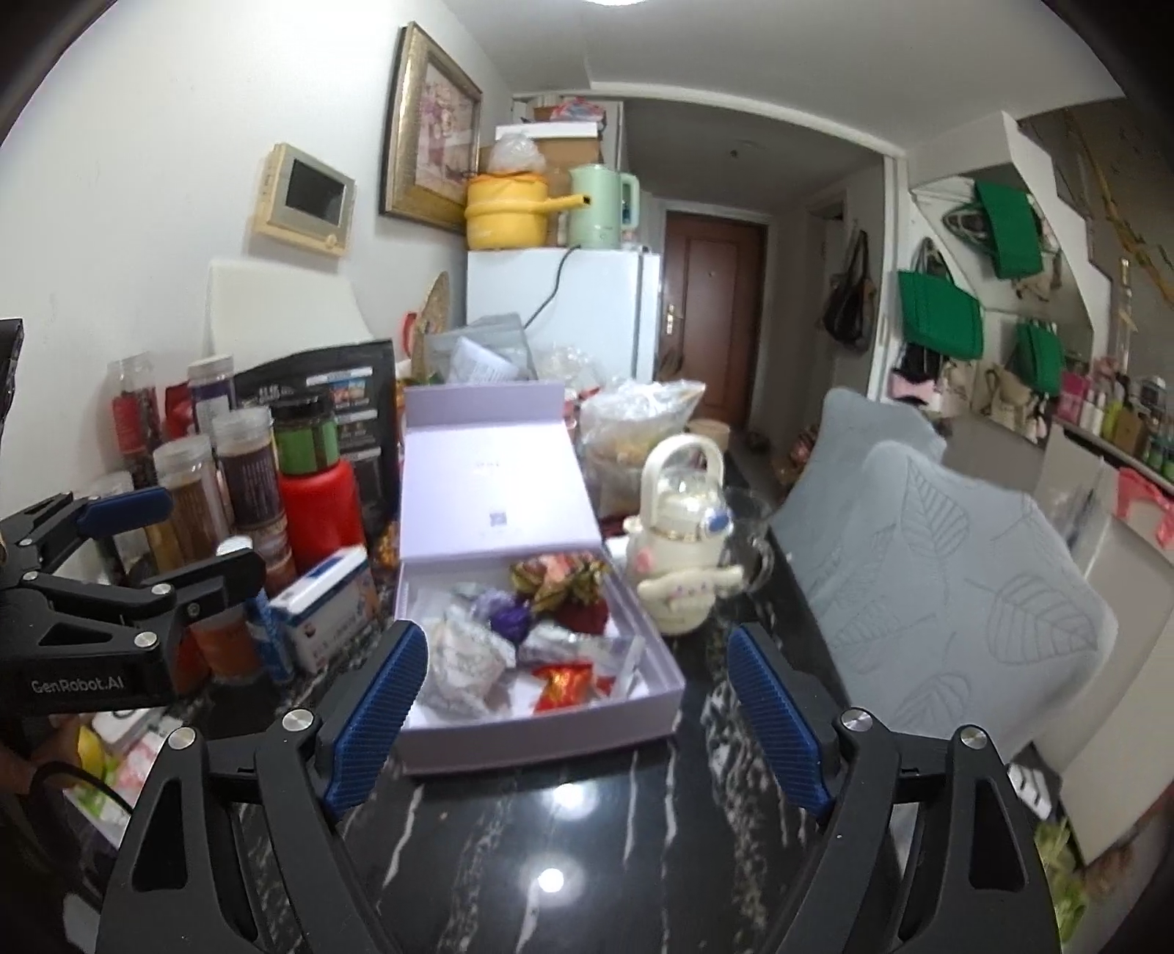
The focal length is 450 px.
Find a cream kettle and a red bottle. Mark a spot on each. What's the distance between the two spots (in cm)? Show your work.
Cream kettle: at (679, 534), depth ≈ 39.8 cm
Red bottle: at (323, 514), depth ≈ 41.6 cm
Difference in the image plane ≈ 35.4 cm
Depth difference = 41.6 − 39.8 = 1.8 cm
Distance = √(difference in the image plane² + depth difference²) = √(35.4² + 1.8²) = 35.4 cm
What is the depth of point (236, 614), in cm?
30.7
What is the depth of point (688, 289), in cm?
358.4
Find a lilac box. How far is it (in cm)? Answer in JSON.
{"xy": [495, 492], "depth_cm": 52.8}
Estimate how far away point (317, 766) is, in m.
0.065
